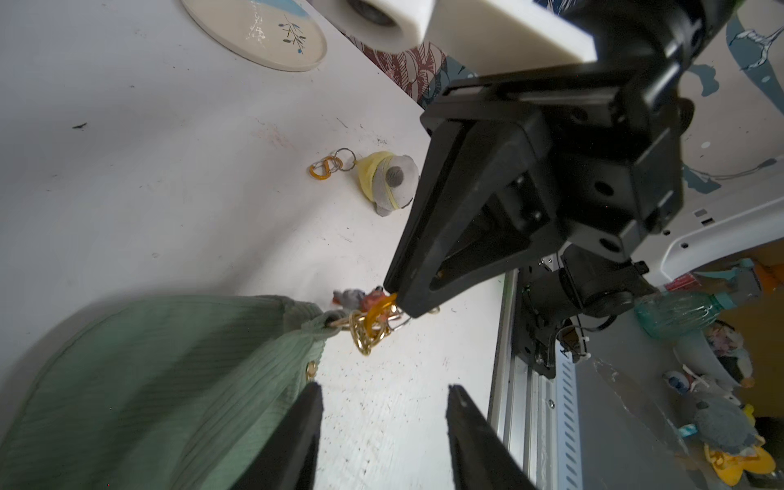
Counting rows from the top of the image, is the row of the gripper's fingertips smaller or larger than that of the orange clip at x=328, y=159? larger
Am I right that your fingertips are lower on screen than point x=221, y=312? yes
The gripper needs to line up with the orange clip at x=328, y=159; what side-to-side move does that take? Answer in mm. left by 76 mm
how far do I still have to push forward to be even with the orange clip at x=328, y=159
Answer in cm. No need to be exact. approx. 30 cm
